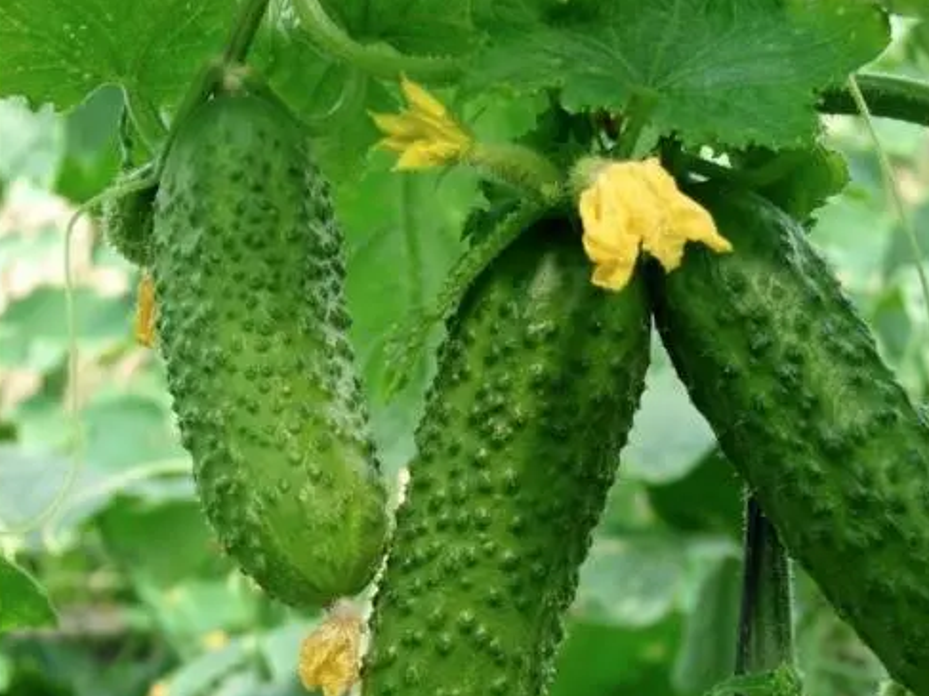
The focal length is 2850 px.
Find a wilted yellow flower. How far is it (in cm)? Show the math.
Position in the image: (639, 220)
Endpoints: (582, 220), (712, 222)
Size in pixels = √((712 − 582)² + (222 − 220)²) = 130 px
Physical size ≈ 2.1 cm
Depth = focal length × physical size ÷ size in pixels = 2850 × 2.1 ÷ 130 = 46.0 cm
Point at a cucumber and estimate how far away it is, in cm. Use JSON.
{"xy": [500, 517], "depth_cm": 49.3}
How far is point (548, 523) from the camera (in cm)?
49.6
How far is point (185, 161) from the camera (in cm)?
52.9
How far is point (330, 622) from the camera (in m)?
0.490
